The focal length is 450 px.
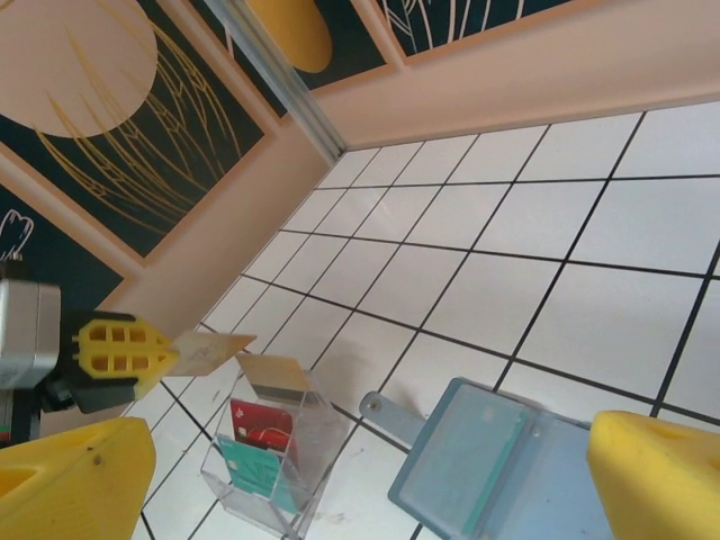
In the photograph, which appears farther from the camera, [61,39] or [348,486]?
[61,39]

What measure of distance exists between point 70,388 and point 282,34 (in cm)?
67.4

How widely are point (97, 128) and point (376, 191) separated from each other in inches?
16.68

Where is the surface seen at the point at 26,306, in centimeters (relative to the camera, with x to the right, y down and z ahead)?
(-15.4, 1.5, 20.3)

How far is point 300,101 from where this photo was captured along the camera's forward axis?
82.1 cm

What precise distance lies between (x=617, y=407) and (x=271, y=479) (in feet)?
0.838

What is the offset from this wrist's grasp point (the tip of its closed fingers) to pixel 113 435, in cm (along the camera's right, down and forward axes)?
(-4.8, -0.5, -1.1)

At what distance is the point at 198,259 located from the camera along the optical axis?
2.483ft

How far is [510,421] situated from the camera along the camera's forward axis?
0.298 metres

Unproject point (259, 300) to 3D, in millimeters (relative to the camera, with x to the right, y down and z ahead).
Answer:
(-143, 37, 635)

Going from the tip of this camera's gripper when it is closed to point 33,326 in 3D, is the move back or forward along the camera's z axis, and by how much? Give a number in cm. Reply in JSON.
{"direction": "forward", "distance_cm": 11.0}

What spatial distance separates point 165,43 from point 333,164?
1.152 ft

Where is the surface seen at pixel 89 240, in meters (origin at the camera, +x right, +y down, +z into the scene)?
(-0.405, -0.052, 0.662)

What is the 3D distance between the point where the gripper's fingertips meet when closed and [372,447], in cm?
28.7

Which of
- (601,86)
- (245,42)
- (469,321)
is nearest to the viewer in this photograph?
(469,321)

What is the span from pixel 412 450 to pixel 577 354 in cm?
13.8

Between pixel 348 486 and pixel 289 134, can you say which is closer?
pixel 348 486

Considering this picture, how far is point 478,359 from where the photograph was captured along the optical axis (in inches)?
14.11

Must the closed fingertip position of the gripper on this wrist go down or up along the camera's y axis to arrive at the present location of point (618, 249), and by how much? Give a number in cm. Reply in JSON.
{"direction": "up", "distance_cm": 5.5}

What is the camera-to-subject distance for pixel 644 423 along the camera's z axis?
0.082 metres

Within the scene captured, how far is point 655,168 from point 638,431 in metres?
0.388

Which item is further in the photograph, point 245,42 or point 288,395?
point 245,42

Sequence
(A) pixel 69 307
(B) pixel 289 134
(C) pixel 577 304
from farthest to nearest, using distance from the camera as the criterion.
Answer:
(B) pixel 289 134
(A) pixel 69 307
(C) pixel 577 304

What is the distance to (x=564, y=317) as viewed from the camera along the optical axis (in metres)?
0.338

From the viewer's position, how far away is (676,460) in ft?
0.225

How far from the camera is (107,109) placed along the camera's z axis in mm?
656

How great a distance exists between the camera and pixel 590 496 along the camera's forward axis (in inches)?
9.71
